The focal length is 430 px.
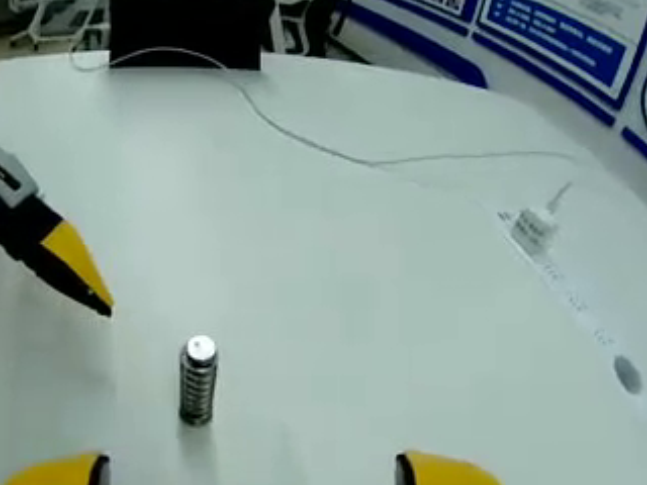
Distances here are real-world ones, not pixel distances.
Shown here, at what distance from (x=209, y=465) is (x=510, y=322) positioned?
0.243 meters

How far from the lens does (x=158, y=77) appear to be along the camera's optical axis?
20.25 inches

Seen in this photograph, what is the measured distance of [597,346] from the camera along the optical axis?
1.028ft

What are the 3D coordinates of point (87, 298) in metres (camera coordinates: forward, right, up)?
(0.174, -0.108, -0.026)

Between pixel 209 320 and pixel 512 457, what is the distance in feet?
0.660

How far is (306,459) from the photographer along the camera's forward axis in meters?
0.187

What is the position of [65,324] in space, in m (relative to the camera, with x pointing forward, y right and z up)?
(0.204, -0.143, -0.046)

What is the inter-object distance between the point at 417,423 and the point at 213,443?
0.112 m

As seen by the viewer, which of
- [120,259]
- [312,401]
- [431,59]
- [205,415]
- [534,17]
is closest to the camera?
[205,415]

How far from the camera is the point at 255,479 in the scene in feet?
0.564

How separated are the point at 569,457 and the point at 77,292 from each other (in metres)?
0.306

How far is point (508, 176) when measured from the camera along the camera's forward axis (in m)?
0.531

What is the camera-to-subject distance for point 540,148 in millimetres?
695

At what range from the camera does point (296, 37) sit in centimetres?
215.3

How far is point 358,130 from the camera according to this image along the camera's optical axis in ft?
1.658

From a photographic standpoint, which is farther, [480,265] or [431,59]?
[431,59]

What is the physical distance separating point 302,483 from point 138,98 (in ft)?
1.467

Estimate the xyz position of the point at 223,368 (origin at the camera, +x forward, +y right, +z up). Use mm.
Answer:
(214, -52, -67)

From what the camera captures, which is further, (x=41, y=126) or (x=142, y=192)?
(x=41, y=126)

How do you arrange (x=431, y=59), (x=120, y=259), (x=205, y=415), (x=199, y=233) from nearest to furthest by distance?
(x=205, y=415), (x=120, y=259), (x=199, y=233), (x=431, y=59)

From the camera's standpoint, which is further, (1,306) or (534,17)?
(534,17)

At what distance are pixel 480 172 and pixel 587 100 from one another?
190.4 cm

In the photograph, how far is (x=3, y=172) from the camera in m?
0.154
